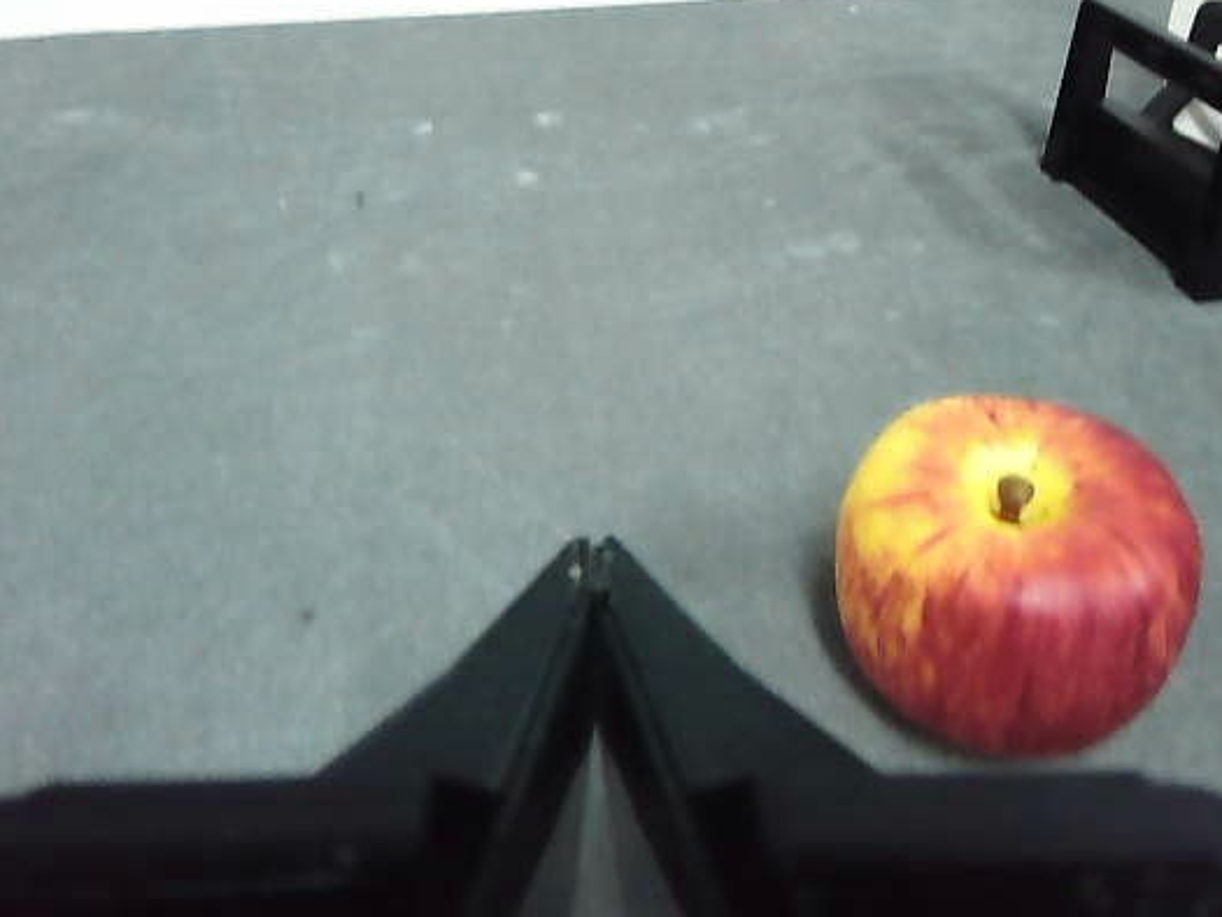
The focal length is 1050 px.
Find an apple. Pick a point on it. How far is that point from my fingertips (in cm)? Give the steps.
Where the fingertips would meet: at (600, 613), depth ≈ 12.3 cm
Apple: at (1018, 545), depth ≈ 20.6 cm
Forward = object depth - fingertip depth = 20.6 - 12.3 = 8.3 cm
Right of the fingertips ≈ 8.2 cm
Down from the fingertips ≈ 0.7 cm
Straight-line distance = √(forward² + right² + down²) = √(8.3² + 8.2² + 0.7²) = 11.7 cm
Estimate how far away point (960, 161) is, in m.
0.503
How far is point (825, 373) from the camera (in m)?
0.361
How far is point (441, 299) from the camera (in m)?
0.408
